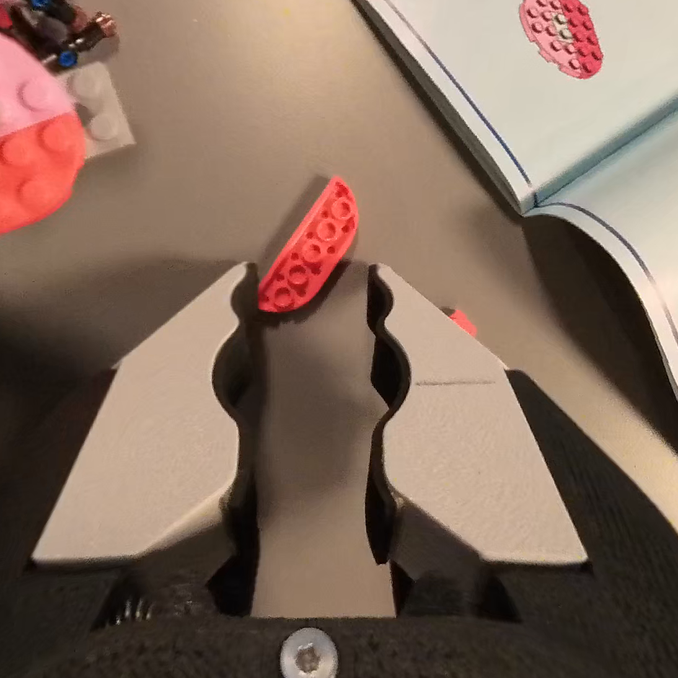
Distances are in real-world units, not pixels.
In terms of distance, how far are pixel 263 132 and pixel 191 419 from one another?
0.357ft

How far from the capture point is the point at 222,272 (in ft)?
0.505

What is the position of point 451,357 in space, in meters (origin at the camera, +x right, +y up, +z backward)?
(0.022, -0.003, -0.099)

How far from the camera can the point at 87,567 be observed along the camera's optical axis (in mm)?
63

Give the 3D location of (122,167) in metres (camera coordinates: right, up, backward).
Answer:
(-0.070, 0.056, -0.155)

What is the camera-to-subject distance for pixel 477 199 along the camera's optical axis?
158mm

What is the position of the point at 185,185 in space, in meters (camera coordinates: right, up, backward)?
(-0.049, 0.050, -0.155)

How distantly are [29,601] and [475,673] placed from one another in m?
0.050

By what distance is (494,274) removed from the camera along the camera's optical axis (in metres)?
0.156

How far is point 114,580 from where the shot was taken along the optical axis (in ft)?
0.202

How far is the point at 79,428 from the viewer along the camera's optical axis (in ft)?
0.266

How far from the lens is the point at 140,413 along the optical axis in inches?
3.32

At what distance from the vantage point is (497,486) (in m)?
0.075

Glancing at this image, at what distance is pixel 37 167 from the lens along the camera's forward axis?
91 millimetres
